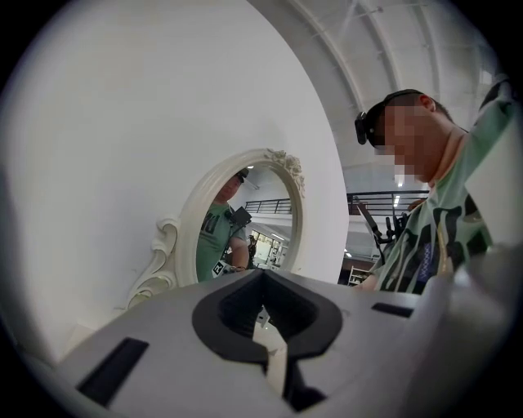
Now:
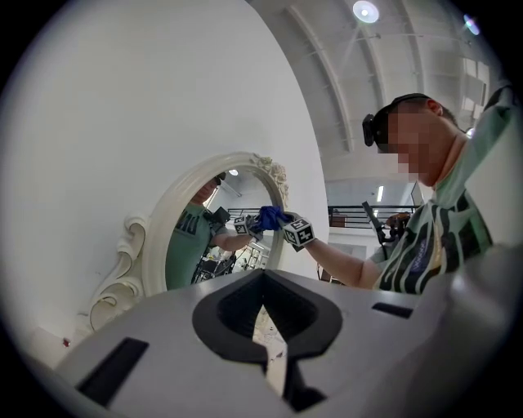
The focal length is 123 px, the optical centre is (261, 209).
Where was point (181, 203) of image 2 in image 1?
[206, 202]
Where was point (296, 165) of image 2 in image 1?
[311, 155]
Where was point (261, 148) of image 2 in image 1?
[275, 142]
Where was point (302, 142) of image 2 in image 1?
[315, 130]
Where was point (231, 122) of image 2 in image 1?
[243, 121]
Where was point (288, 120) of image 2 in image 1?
[298, 110]
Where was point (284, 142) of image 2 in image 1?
[297, 133]
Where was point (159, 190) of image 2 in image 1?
[185, 193]
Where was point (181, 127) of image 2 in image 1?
[196, 133]
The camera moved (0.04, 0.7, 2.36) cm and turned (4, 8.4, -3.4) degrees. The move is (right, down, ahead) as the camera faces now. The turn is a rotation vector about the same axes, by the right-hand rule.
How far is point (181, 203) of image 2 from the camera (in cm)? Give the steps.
Same point in image 1: (206, 202)
Lens distortion: too large to triangulate
Depth by eye ≈ 24.4 cm
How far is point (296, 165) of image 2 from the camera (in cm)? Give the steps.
Same point in image 1: (311, 155)
Lens distortion: small
Without the rotation = (311, 155) rotated by (-4, -8.4, 3.4) degrees = (293, 170)
Parallax in y = 170 - 165 = 5 px, too small to triangulate
Depth by eye ≈ 82.1 cm
